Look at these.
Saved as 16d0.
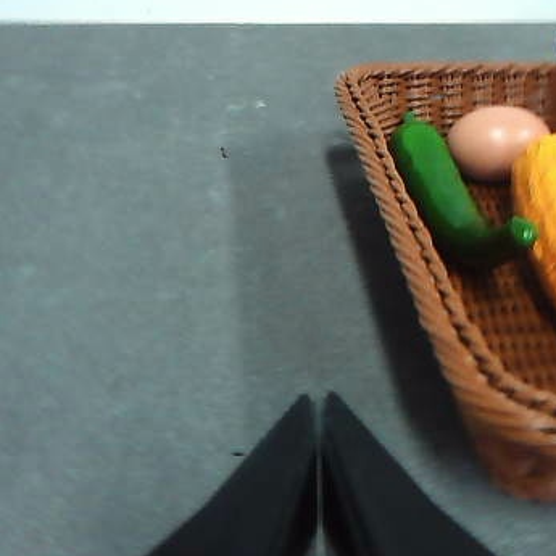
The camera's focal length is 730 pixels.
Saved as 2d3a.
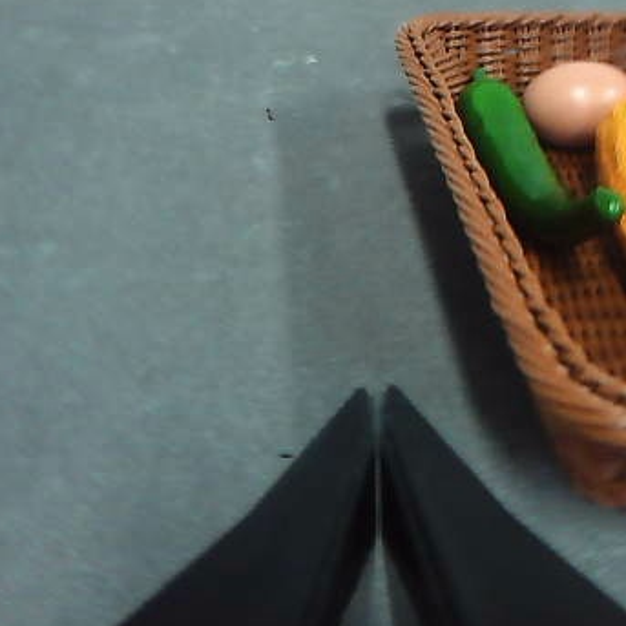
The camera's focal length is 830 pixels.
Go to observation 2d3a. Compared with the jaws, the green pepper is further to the right in the image.
